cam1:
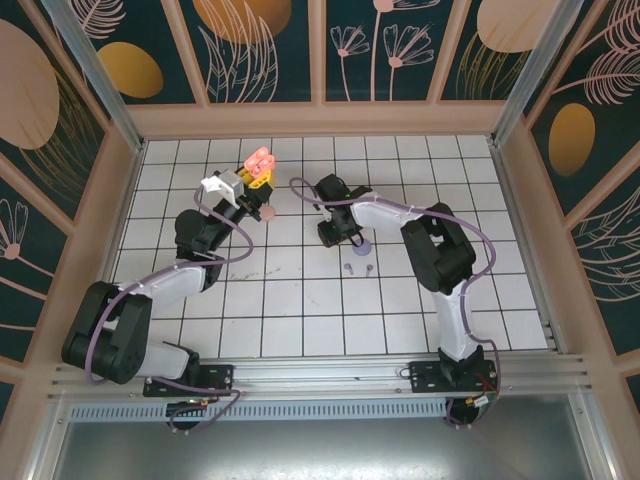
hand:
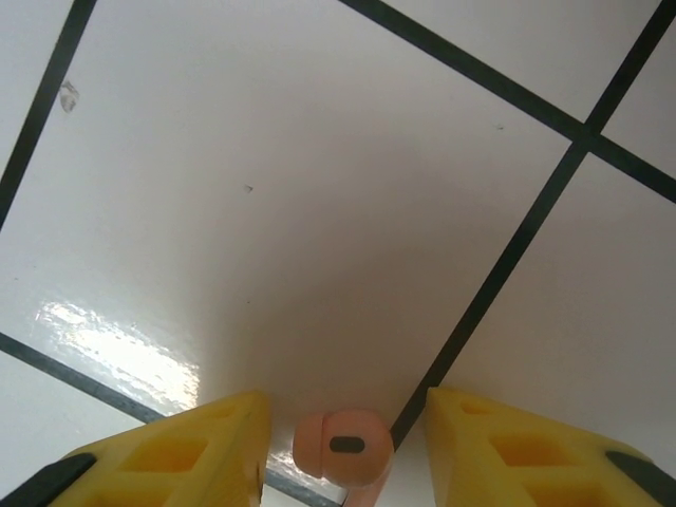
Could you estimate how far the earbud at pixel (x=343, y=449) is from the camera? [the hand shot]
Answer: about 9 centimeters
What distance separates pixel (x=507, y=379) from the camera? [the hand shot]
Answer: about 9 centimeters
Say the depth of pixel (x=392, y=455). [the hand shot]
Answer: about 9 centimeters
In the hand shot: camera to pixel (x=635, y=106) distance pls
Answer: about 8 centimeters
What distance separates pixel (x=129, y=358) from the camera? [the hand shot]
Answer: about 9 centimeters
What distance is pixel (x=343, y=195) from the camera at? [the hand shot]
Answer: about 9 centimeters
